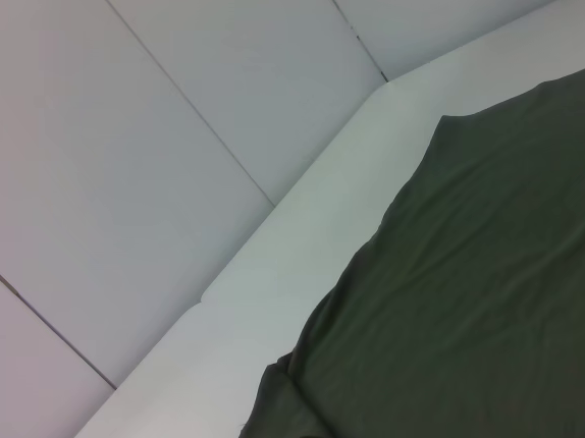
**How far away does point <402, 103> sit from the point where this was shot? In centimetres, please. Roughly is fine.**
103

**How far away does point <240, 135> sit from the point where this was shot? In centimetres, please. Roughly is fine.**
103

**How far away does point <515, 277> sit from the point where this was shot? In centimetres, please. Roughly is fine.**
46

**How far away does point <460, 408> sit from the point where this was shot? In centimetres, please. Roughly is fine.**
39

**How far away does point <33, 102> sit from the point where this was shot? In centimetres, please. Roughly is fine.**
84

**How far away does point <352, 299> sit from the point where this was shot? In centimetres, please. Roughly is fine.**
59

